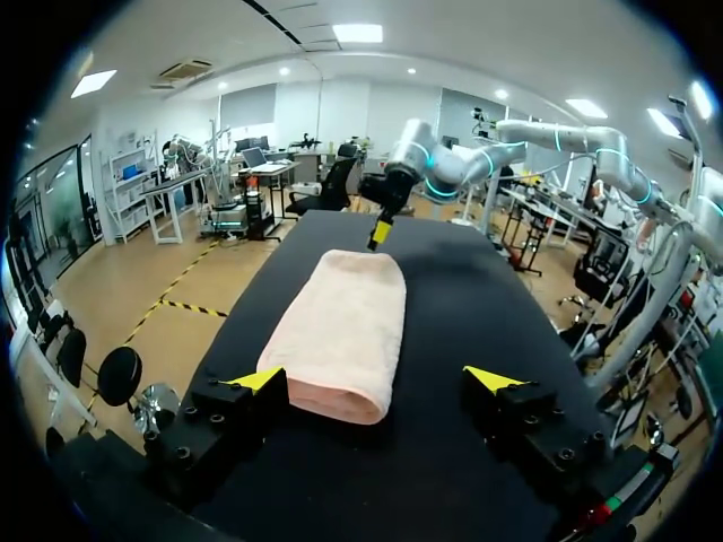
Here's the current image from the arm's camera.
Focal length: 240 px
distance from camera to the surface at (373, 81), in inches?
128.3 in
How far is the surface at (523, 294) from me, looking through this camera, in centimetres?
52.9 cm
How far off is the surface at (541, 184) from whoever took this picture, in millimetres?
3509 mm
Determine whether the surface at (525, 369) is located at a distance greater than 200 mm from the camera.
yes
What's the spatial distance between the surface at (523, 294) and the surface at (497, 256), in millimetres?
194 mm
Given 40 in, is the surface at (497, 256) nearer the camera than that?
yes
